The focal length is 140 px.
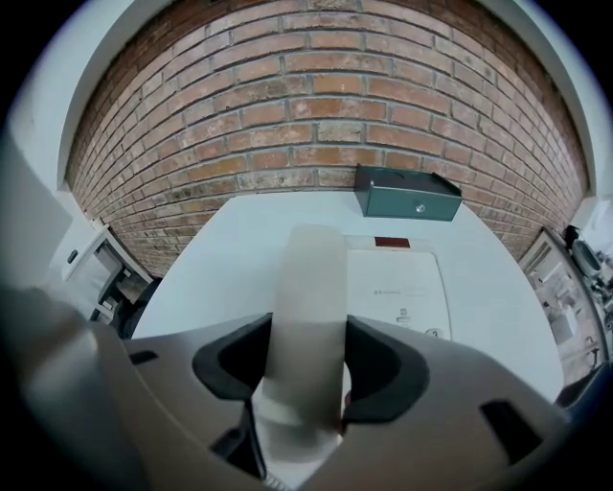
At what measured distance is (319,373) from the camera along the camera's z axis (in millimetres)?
77

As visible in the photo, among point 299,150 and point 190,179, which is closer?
point 299,150

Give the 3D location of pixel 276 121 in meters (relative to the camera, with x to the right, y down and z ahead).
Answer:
(-0.083, -0.303, 0.287)

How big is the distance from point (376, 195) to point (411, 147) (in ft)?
0.700

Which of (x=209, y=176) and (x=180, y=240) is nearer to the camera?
(x=209, y=176)

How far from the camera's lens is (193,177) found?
1.275ft

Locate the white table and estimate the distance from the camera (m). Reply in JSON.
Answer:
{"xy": [221, 279], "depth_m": 0.208}

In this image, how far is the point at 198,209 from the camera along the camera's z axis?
479 millimetres

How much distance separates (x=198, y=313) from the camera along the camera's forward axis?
167 mm

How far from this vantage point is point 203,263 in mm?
234

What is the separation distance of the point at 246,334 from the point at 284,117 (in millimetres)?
416

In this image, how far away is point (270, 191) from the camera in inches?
16.66

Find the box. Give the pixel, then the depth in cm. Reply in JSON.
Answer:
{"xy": [407, 197], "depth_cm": 25.7}

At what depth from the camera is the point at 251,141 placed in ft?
1.054

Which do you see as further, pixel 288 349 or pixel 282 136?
pixel 282 136

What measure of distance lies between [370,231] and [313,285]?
21.8 cm

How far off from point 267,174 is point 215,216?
19.1 cm

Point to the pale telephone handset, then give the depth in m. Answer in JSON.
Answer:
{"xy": [308, 279], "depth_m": 0.099}

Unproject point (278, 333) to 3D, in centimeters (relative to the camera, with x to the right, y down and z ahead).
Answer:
(-2.1, 6.0, 8.7)

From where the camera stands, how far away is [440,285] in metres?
0.179
